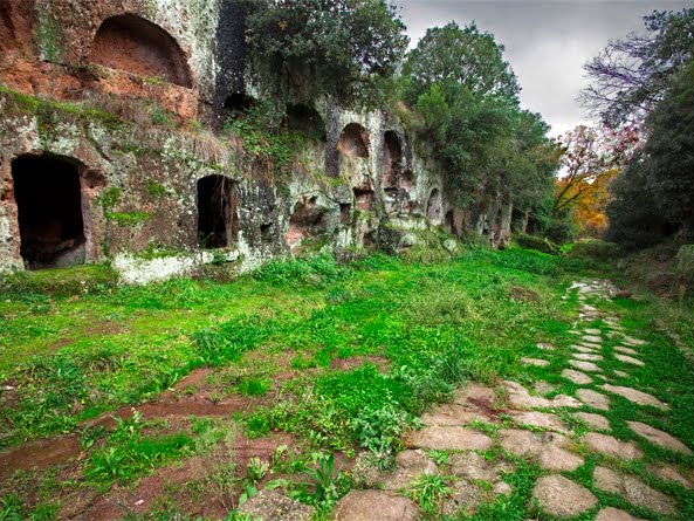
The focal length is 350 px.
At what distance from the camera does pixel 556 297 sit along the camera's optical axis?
10260 mm

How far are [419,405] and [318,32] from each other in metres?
10.6

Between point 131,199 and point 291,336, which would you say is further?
point 131,199

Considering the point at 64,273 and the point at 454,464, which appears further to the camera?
the point at 64,273

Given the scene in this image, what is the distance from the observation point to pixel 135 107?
788 centimetres

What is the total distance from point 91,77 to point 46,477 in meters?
9.09

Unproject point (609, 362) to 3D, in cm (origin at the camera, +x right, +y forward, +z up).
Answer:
(400, 548, -156)

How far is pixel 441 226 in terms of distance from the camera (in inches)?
838

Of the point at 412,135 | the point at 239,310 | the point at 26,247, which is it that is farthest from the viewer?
the point at 412,135

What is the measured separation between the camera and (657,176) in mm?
10595

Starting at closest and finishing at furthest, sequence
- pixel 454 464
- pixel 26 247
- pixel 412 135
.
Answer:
pixel 454 464 → pixel 26 247 → pixel 412 135

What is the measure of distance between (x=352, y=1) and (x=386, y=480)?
12.0 meters

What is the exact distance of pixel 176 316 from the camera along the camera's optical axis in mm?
6242

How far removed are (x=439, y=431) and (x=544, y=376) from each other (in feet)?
7.32

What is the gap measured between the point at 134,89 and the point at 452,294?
9.84m

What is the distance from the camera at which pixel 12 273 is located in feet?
20.4

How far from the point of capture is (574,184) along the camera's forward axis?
34.6m

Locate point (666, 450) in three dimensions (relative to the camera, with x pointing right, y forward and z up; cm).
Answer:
(294, 333, -175)

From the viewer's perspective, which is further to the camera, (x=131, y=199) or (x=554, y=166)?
(x=554, y=166)

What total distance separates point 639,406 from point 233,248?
28.8 ft

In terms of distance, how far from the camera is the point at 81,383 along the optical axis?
3.81 m

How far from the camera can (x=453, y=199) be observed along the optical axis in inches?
853

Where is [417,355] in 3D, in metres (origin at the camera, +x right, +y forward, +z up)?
(1.02, 5.16, -1.39)
